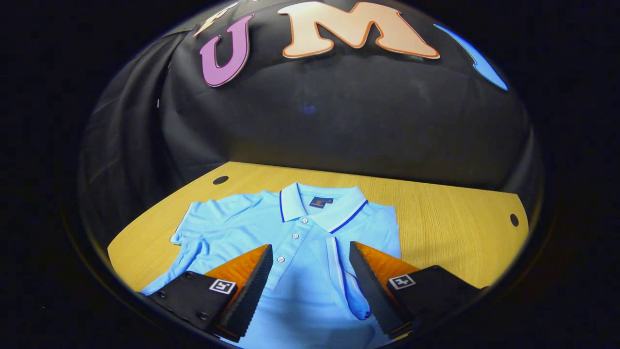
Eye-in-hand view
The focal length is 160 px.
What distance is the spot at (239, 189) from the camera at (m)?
0.382 metres
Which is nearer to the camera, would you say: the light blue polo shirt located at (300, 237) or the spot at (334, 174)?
the light blue polo shirt located at (300, 237)
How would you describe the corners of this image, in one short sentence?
The corners of the image are black, lying outside the rounded view of the wide-angle lens.
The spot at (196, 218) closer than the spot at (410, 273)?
no
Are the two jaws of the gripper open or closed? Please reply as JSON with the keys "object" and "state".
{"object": "gripper jaws", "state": "open"}
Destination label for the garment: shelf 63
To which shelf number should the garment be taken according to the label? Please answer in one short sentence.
The garment should be taken to shelf 63.
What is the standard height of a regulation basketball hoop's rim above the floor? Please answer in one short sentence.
The rim of a regulation basketball hoop stands 10 feet, or about 3.05 metres, above the floor.
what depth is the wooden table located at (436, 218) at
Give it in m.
0.205 metres
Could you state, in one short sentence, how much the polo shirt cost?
The price of the polo shirt cannot be determined from the photo.
